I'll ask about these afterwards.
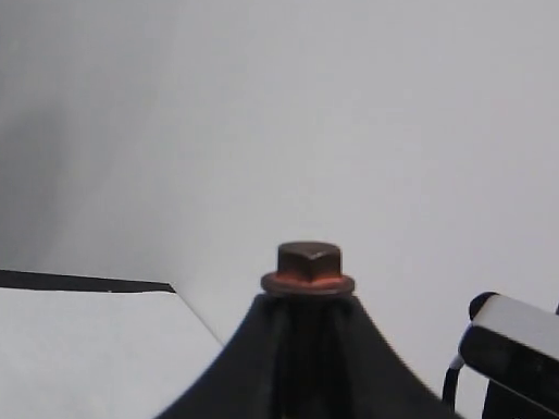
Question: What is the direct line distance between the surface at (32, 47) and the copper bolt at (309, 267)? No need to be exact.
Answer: My estimate is 1140 mm.

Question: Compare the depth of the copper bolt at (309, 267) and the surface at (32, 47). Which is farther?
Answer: That would be the surface at (32, 47).

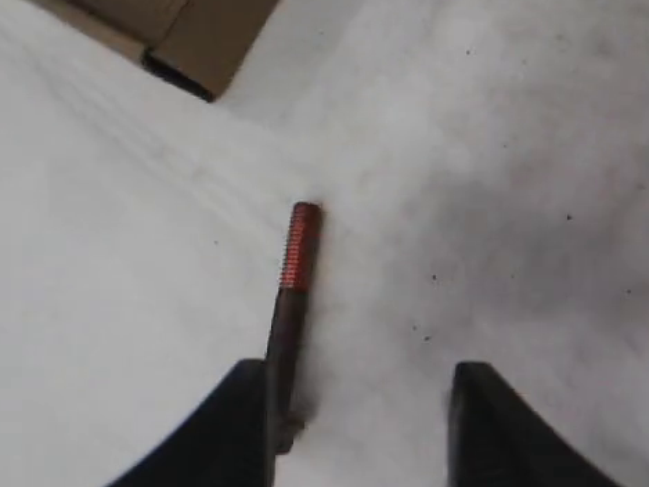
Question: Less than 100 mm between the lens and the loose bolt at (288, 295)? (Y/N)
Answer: N.

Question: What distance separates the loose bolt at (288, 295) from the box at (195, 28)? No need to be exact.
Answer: Best guess: 81 mm.

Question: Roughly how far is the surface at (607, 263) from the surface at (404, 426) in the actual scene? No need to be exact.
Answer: 72 mm

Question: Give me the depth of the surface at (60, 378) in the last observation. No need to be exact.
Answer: It's 239 mm away.

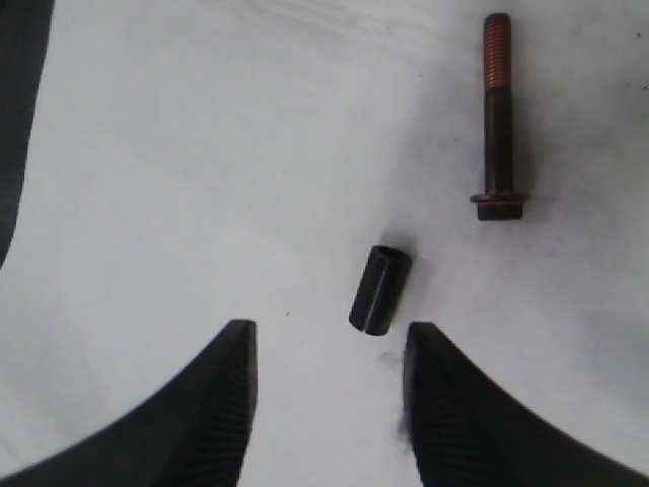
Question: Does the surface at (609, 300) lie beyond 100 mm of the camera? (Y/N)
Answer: Y.

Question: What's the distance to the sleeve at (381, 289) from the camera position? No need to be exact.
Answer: Roughly 201 mm.

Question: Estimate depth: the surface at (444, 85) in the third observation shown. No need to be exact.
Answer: Roughly 195 mm.

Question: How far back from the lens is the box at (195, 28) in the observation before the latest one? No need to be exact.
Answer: It's roughly 196 mm from the lens.

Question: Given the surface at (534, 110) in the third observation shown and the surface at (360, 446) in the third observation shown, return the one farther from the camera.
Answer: The surface at (360, 446) in the third observation shown is farther.

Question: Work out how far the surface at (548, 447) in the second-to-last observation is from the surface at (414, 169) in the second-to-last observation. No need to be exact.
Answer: Somewhere around 125 mm.

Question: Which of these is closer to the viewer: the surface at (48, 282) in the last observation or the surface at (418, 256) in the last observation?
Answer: Pretty sure it's the surface at (418, 256) in the last observation.

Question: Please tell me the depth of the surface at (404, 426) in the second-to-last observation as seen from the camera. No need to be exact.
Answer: Somewhere near 194 mm.

